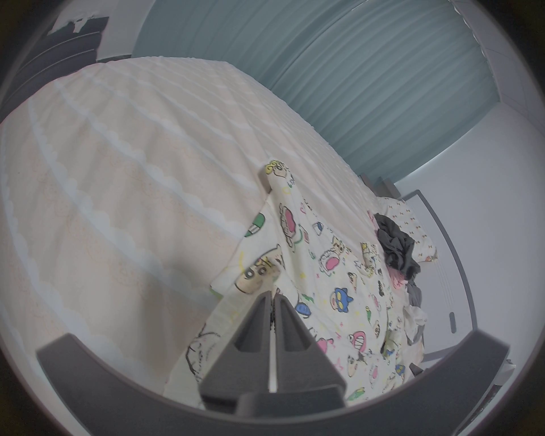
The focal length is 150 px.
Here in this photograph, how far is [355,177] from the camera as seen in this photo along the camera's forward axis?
98.8 cm

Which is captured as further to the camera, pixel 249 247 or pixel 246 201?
pixel 246 201

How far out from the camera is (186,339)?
3.31 inches

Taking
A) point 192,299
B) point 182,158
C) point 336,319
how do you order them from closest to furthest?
1. point 192,299
2. point 182,158
3. point 336,319

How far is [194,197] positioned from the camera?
149 mm

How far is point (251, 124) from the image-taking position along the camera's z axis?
0.329 meters

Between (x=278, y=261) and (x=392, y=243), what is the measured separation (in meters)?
0.667

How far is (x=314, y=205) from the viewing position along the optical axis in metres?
0.317

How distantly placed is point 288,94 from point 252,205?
134.2 cm

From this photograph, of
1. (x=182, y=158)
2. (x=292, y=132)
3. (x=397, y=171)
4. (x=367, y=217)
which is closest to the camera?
(x=182, y=158)

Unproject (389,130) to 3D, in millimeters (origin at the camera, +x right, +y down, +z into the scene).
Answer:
(1125, -843, 1046)

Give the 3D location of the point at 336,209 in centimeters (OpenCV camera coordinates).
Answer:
(17.8, -2.4, 38.8)

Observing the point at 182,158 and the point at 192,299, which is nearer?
the point at 192,299

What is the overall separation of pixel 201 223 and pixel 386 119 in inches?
66.00

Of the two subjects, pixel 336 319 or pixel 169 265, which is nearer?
pixel 169 265

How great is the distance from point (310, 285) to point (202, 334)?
0.399 feet

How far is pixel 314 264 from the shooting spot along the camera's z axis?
0.209 meters

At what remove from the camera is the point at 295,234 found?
177mm

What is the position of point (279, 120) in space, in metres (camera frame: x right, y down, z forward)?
(0.029, -0.374, 0.499)

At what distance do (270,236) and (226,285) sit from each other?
0.073 metres

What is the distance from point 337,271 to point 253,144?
0.280 meters

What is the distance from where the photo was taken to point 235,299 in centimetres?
12.0

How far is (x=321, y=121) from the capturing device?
3.780ft
